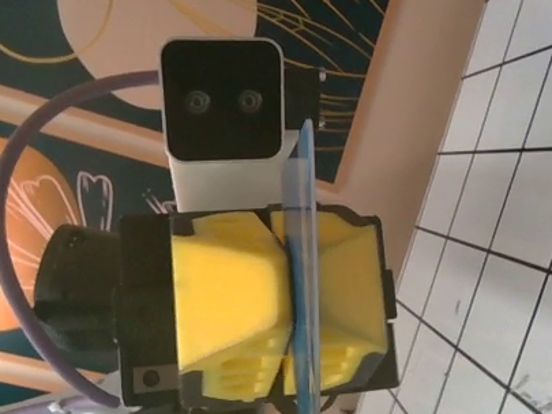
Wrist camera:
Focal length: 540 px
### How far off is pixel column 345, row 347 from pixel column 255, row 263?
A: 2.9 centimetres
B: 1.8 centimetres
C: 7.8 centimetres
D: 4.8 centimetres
A

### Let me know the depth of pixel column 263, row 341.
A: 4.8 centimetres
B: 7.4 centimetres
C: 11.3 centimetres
C

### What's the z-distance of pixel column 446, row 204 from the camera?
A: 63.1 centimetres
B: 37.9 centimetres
A

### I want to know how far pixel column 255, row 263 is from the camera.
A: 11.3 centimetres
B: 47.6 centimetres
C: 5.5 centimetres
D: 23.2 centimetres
A

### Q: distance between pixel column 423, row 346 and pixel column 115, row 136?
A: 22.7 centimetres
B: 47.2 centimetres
B

